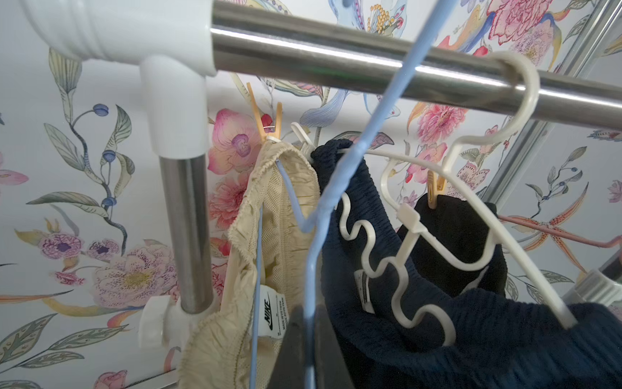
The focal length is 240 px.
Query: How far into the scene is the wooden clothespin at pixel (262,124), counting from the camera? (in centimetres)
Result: 31.7 cm.
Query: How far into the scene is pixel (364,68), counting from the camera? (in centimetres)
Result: 9.4 cm.
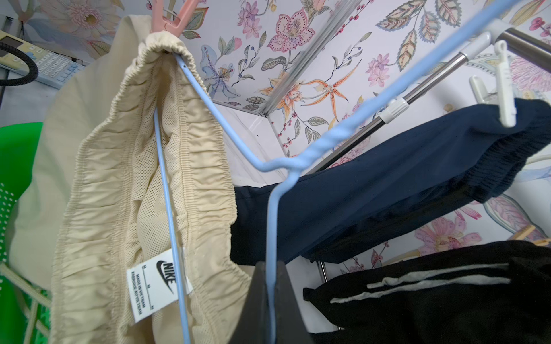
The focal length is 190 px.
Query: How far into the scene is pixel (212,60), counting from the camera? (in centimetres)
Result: 64.7 cm.
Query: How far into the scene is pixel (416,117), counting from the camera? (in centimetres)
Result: 53.5 cm.
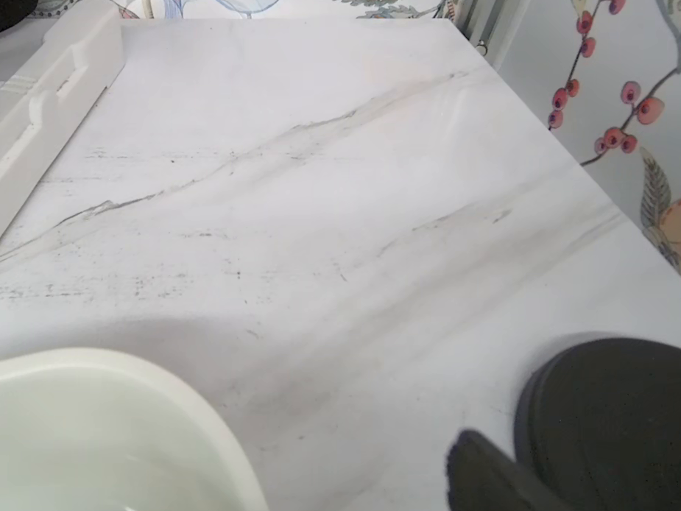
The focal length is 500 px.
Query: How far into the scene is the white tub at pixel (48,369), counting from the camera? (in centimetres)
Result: 12.4 cm.
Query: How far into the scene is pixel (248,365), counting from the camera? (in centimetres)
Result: 20.9 cm.
